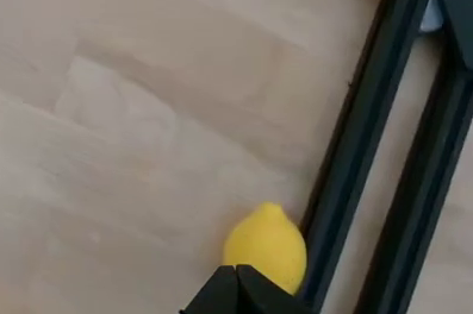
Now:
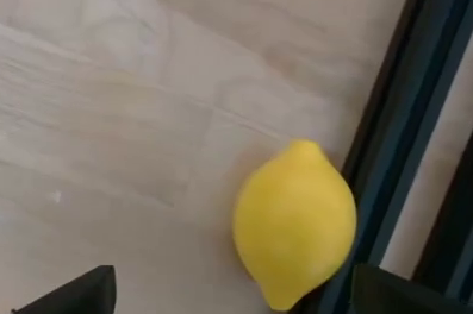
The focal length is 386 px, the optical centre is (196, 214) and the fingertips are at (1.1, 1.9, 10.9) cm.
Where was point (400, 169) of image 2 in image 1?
[337, 228]
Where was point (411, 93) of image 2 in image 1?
[343, 175]
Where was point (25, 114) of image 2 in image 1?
[80, 180]
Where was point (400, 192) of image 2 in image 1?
[339, 242]
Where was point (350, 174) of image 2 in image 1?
[306, 226]
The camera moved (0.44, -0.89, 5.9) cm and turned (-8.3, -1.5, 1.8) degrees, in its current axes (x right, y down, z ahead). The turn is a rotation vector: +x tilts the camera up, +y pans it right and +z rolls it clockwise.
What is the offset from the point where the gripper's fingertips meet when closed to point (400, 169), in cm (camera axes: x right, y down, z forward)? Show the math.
Same point in image 1: (337, 228)
Lens distortion: small
Corrected for the turn = (337, 228) rotated by (8.3, 1.5, -1.8) degrees = (349, 167)
Disparity in x = 349 - 400 = -51 px
Pixels from centre = 349 - 196 = 153 px
Depth = (focal length · move right - pixels from centre · move ahead) / disparity = (386 · 0.44 - 153 · 5.9) / (-51) = (169.84 - 902.7) / (-51) = -732.86 / (-51) = 14.4 cm
Right of the camera = (x - centre x) · depth / focal length = (400 - 196) · 14.4 / 386 = 7.6 cm
Down from the camera = (y - centre y) · depth / focal length = (169 - 214) · 14.4 / 386 = -1.7 cm
From the fingertips = (right, down, depth) - fingertips = (7.6, -1.7, 14.4) - (1.1, 1.9, 10.9) = (6.5, -3.6, 3.5) cm
Is that point where the fingertips would close? no
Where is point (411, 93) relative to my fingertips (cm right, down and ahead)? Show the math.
Same point in image 1: (343, 175)
Lens distortion: small
Corrected for the turn = (343, 175) rotated by (8.3, 1.5, -1.8) degrees = (357, 112)
Disparity in x = 357 - 411 = -54 px
Pixels from centre = 357 - 196 = 161 px
Depth = (focal length · move right - pixels from centre · move ahead) / disparity = (386 · 0.44 - 161 · 5.9) / (-54) = (169.84 - 949.9) / (-54) = -780.06 / (-54) = 14.4 cm
Right of the camera = (x - centre x) · depth / focal length = (411 - 196) · 14.4 / 386 = 8.0 cm
Down from the camera = (y - centre y) · depth / focal length = (93 - 214) · 14.4 / 386 = -4.5 cm
From the fingertips = (right, down, depth) - fingertips = (8.0, -4.5, 14.4) - (1.1, 1.9, 10.9) = (6.9, -6.4, 3.5) cm
Is that point where the fingertips would close? no
